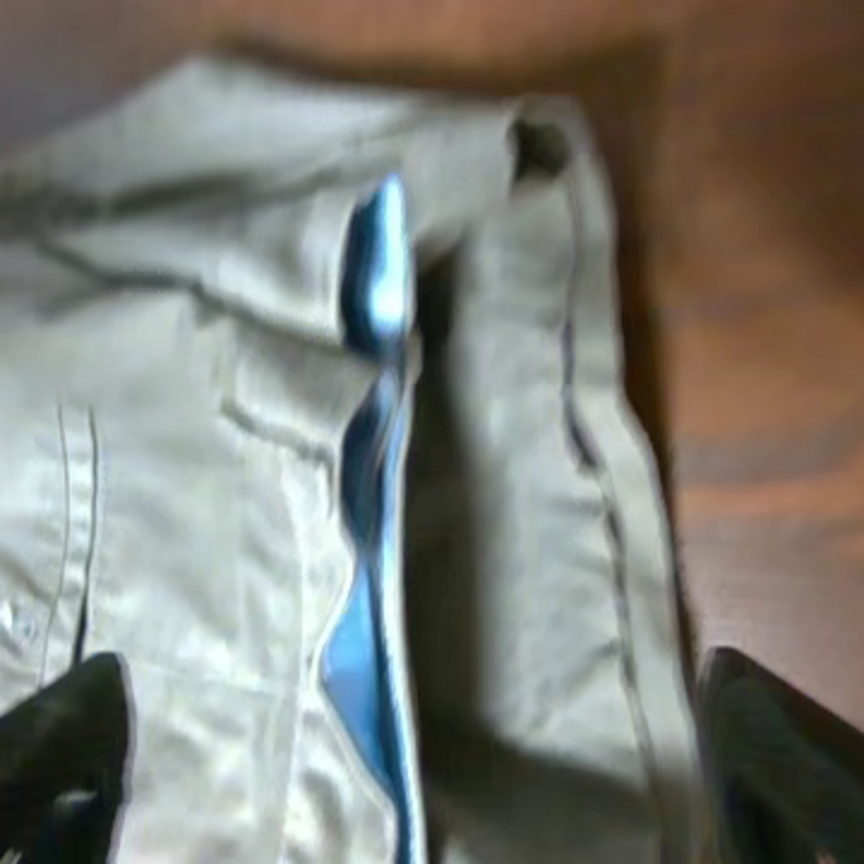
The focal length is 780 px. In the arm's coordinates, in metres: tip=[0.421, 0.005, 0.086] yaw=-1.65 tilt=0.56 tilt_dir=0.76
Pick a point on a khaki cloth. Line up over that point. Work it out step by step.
Khaki cloth: pixel (78, 382)
Going straight down, the gripper lands at: (587, 554)
Gap right in the picture ≈ -0.143 m
Gap up in the picture ≈ 0.039 m
Picture right, in the arm's axes = (cos(yaw), sin(yaw)) = (cos(-1.65), sin(-1.65)) = (-0.079, -0.997)
Picture up, in the arm's axes = (-sin(yaw), cos(yaw)) = (0.997, -0.079)
Move = gap right · picture right + gap up · picture up = -0.143 · (-0.079, -0.997) + 0.039 · (0.997, -0.079) = (0.050, 0.139) m
New position = tip + move = (0.421, 0.005) + (0.050, 0.139) = (0.471, 0.144) m
Length of the move = √(0.050² + 0.139²) = 0.148 m
Lined up already (within 0.02 m)? 0.148 ≥ 0.02, so no
